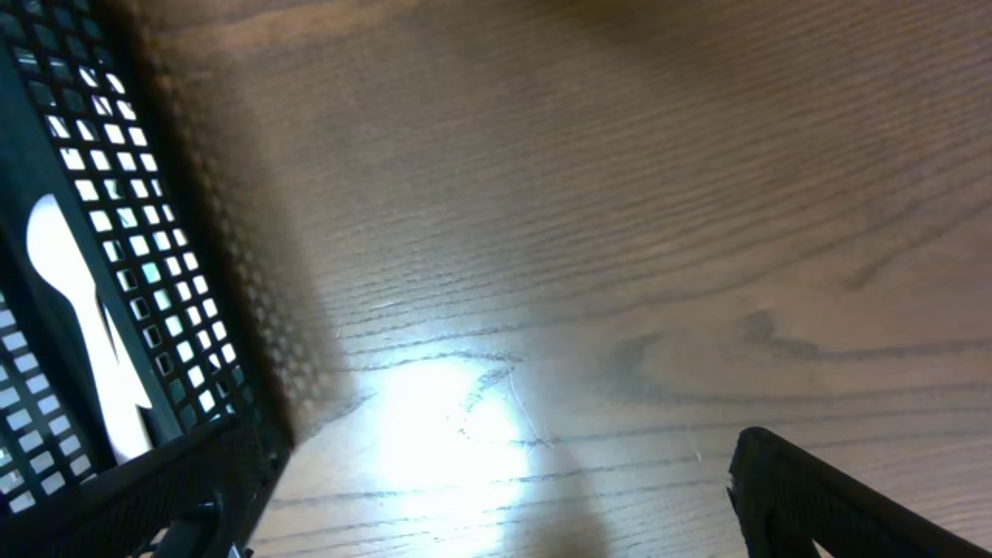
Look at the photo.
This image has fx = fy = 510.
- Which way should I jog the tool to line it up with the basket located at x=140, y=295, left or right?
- Left.
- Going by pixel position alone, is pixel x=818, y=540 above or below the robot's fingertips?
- Below.
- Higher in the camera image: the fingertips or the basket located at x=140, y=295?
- The basket located at x=140, y=295.
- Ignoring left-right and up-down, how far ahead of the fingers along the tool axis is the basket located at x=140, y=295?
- 0.103 metres.
